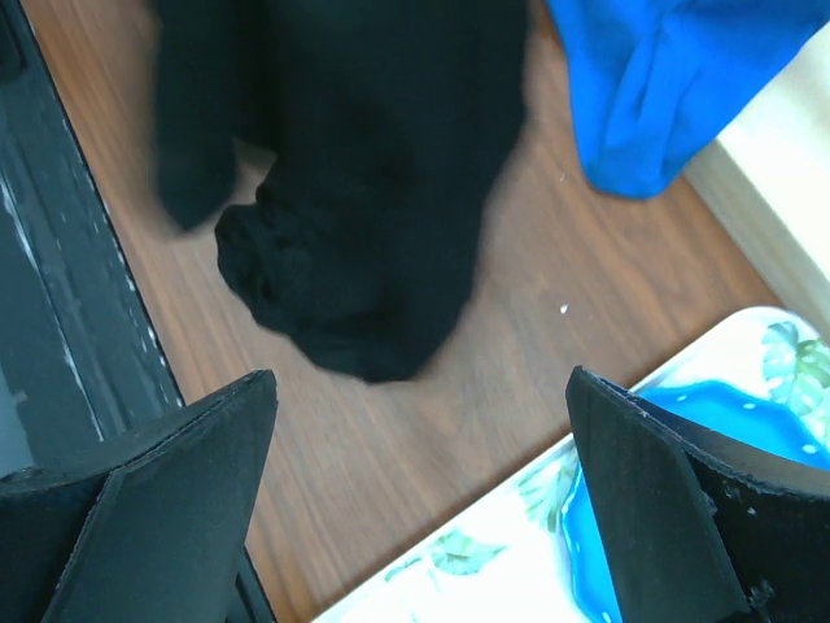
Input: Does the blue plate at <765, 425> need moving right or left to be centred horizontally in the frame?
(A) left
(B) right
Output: (A) left
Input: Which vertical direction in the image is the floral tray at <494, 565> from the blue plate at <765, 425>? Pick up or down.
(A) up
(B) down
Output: (B) down
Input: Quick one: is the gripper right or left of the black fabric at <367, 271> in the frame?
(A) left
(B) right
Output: (B) right
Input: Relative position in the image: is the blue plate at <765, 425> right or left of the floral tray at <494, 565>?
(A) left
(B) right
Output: (B) right
